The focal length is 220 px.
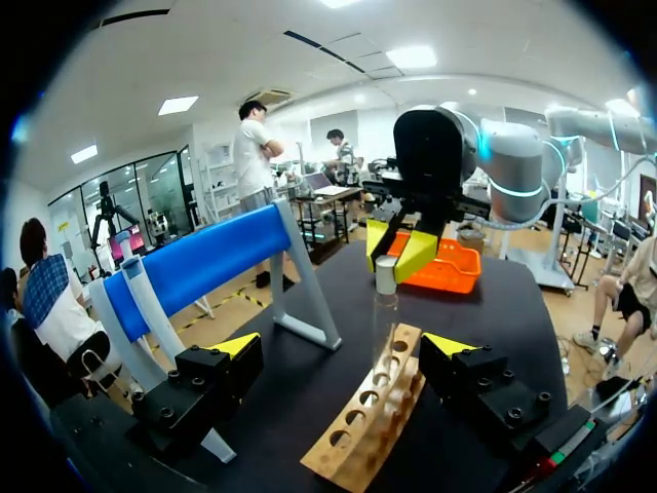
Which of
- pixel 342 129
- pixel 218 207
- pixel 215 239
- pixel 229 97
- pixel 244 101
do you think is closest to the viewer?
pixel 215 239

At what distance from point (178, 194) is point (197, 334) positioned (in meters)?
4.684

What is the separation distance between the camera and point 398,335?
0.290 metres

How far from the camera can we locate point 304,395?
294mm

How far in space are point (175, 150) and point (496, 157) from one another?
246.79 inches

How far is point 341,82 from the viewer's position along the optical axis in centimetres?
299.1

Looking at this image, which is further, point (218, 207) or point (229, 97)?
point (218, 207)

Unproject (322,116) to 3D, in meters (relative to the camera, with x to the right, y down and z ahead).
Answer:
(-0.444, -3.980, 5.270)

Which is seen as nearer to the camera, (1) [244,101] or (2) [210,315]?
(2) [210,315]

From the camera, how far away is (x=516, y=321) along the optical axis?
0.351 meters

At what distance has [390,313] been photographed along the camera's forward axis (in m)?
0.171

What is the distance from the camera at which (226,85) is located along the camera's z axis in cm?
217.0

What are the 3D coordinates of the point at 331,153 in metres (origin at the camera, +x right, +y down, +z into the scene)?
(-0.207, -2.891, 5.639)

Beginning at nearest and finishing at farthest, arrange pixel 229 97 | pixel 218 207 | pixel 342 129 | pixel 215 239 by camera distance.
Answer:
1. pixel 215 239
2. pixel 229 97
3. pixel 218 207
4. pixel 342 129

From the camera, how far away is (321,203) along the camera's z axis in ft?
6.442

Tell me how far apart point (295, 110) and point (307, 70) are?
6.667 ft

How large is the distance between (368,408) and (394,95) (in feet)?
16.417

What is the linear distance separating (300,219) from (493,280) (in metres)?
2.119

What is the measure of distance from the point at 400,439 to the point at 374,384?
0.107 meters

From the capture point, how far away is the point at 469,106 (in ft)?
11.024

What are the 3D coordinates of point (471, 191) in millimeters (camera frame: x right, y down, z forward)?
(1378, -674, 1885)

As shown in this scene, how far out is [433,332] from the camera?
38.9 centimetres

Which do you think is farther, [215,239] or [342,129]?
[342,129]
